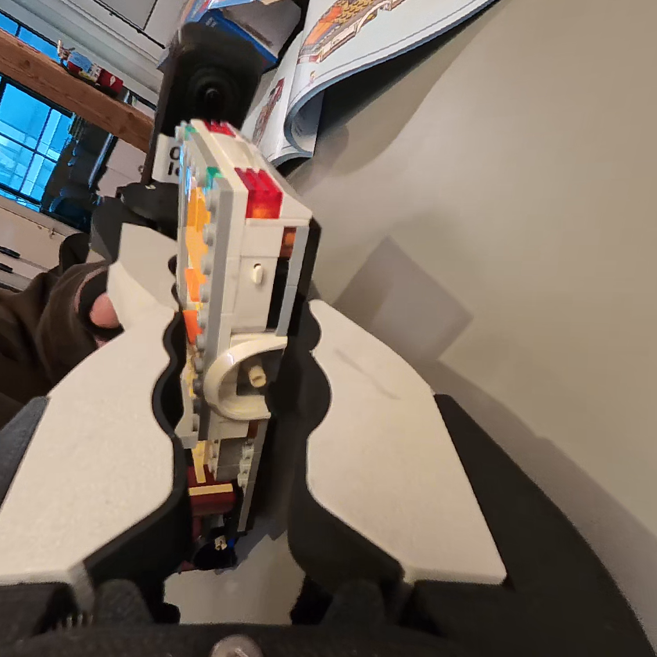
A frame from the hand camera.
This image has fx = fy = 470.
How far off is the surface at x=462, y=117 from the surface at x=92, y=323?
About 18.9 cm, straight-line.
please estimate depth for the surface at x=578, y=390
Roughly 13.6 cm.
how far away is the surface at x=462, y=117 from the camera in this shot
Roughly 21.3 cm from the viewpoint.
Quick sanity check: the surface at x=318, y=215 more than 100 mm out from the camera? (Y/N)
Y
